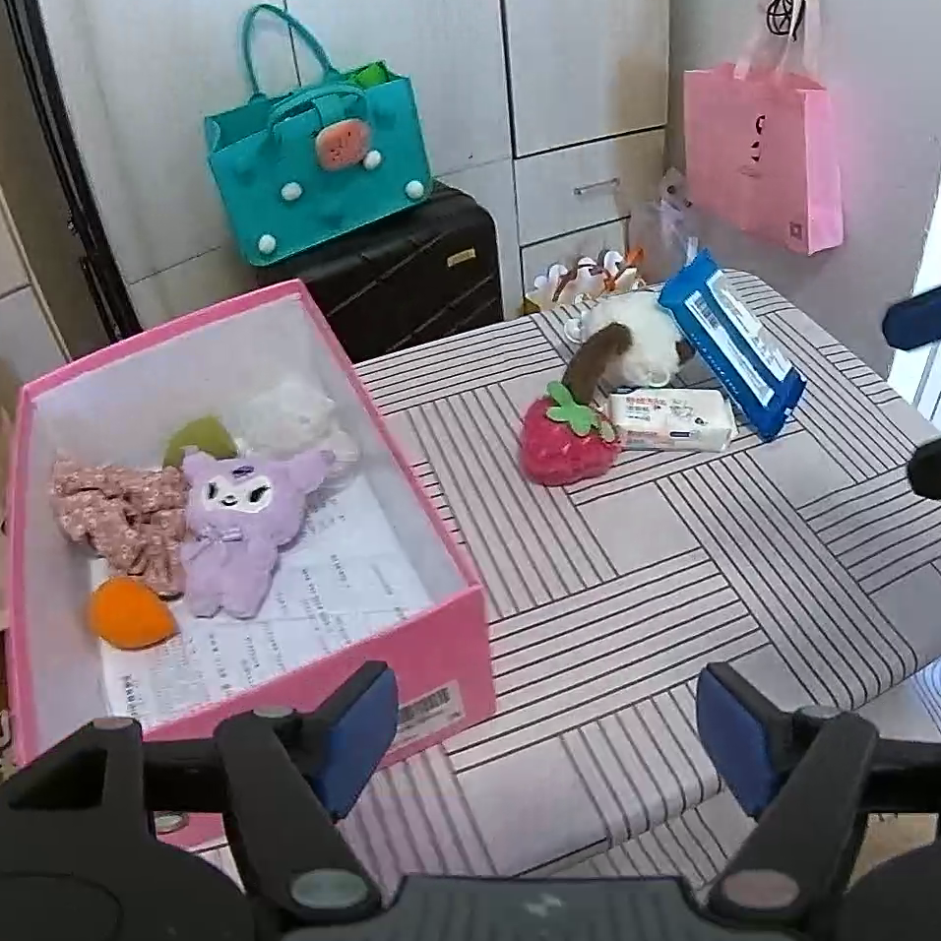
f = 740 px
If the orange plush seen at (127, 613) should be pushed away from the tissue pack seen at (672, 420), do the fingers go on its right or left side in the camera image?
Answer: right
To centre the purple plush seen at (239, 530) in the frame, would a right or left pan of the camera help?
Answer: left
Suppose the camera faces due south. Is the white-and-brown plush seen at (623, 345) on the west or east side of the purple plush seen at (239, 530)?
Answer: west
If a line-scan sensor read this frame column by column starting from the left edge, which would it capture first, the blue packet seen at (732, 357) or the red strawberry plush seen at (559, 446)?
Answer: the red strawberry plush
Which side edge of the frame is the tissue pack seen at (672, 420) closest to: right or left?
Answer: right
